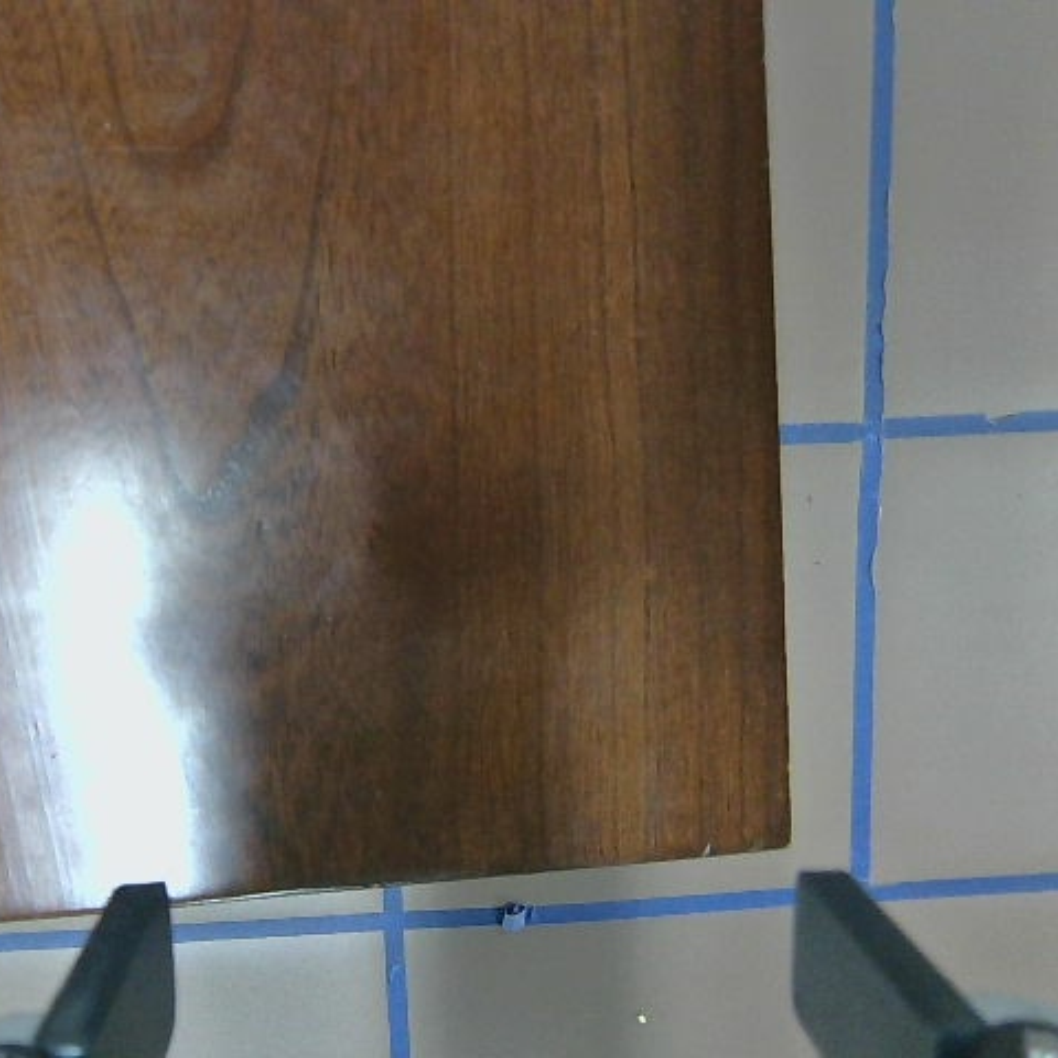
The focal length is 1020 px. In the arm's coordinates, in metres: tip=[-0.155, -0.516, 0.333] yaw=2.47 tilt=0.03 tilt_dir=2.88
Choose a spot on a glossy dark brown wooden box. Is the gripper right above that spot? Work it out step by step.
Glossy dark brown wooden box: at (303, 439)
Where the gripper would land: (431, 687)
Error right in the image ≈ -0.035 m
Error up in the image ≈ 0.071 m
Image right, in the arm's axes = (cos(yaw), sin(yaw)) = (cos(2.47), sin(2.47)) = (-0.783, 0.622)
Image up, in the arm's axes = (-sin(yaw), cos(yaw)) = (-0.622, -0.783)
Move = error right * image right + error up * image up = -0.035 * (-0.783, 0.622) + 0.071 * (-0.622, -0.783) = (-0.017, -0.077) m
Target = tip + move = (-0.155, -0.516) + (-0.017, -0.077) = (-0.172, -0.593) m
Distance to move = sqrt((-0.017)^2 + (-0.077)^2) = 0.079 m
Lined up (within 0.02 m)? 0.079 >= 0.02, so no
